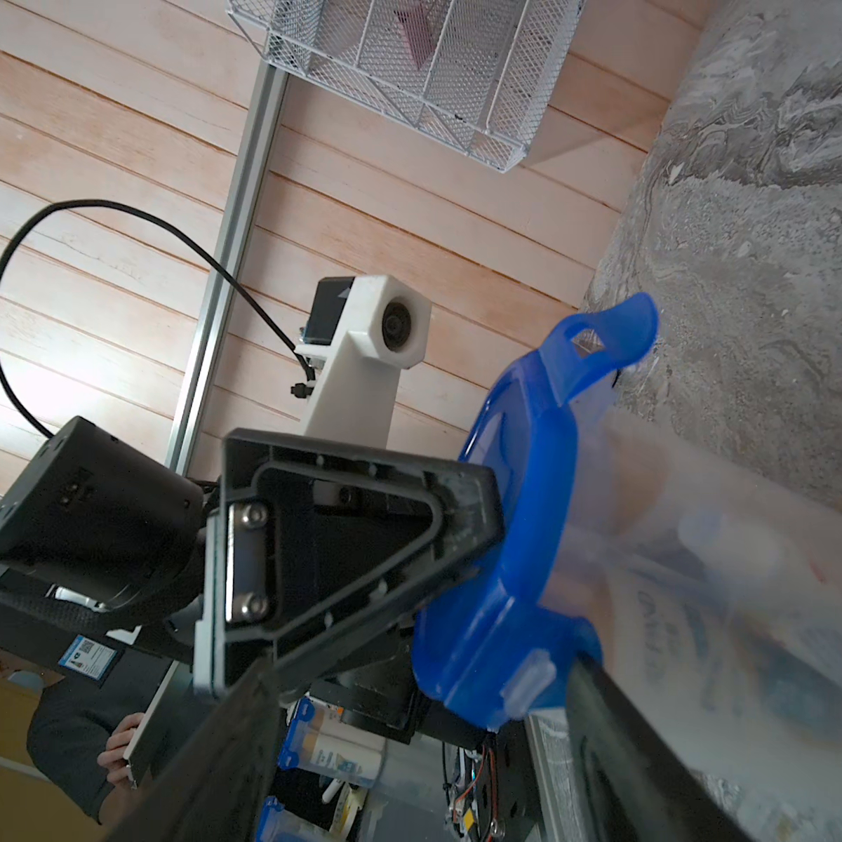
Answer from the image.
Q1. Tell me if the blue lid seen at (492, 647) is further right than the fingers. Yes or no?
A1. yes

